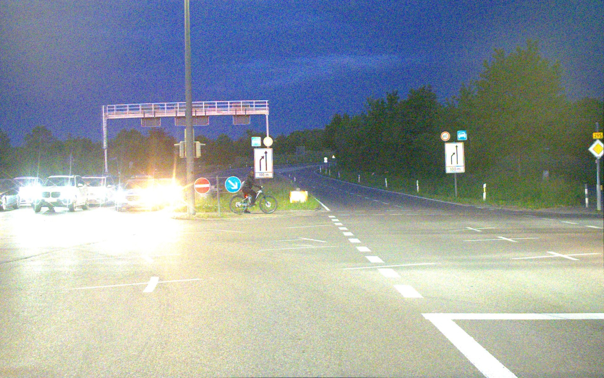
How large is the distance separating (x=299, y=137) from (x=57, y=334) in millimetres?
62088

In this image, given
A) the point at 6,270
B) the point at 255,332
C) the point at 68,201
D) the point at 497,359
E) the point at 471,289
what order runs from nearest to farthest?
the point at 497,359
the point at 255,332
the point at 471,289
the point at 6,270
the point at 68,201

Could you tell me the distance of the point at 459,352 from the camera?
9.59m

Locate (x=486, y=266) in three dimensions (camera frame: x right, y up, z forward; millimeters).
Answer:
(3284, -1427, 18964)

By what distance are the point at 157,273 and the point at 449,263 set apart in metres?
5.52

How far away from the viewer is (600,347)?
32.2 feet

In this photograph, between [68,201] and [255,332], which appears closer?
[255,332]

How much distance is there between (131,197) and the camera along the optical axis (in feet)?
160

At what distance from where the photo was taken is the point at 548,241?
2605 cm

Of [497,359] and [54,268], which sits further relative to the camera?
[54,268]

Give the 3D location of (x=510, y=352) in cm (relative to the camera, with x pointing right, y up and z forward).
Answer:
(186, -147, 954)

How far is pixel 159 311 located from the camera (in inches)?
489

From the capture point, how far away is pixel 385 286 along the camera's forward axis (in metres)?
15.5

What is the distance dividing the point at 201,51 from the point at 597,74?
16.0m

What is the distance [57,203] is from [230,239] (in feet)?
76.7

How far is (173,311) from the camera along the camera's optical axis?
1248 centimetres

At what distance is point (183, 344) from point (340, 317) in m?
2.52

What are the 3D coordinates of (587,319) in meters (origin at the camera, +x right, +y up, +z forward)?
(3.13, -1.45, 11.73)

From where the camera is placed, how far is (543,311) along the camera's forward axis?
12544 mm

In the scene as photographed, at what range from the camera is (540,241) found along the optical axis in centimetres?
2604

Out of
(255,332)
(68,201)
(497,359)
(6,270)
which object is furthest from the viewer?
(68,201)

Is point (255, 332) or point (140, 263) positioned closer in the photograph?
point (255, 332)

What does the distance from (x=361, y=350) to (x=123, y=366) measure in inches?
85.5
